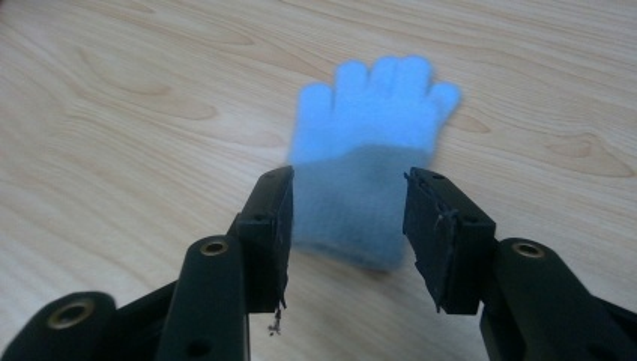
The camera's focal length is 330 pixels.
Report the depth value at the spot at pixel 175,53. Use millimeters. No need to be exact.

231 millimeters.

ok so the spot at pixel 592,269 and the spot at pixel 362,104, which one is further away from the camera in this shot

The spot at pixel 362,104.

How far does the spot at pixel 385,322 lie from the point of view of this shot (millimeters)? No need to be exact.

134 millimeters.

Is the spot at pixel 347,205 nearer the camera than the spot at pixel 358,137, or is it the reverse?

The spot at pixel 347,205.

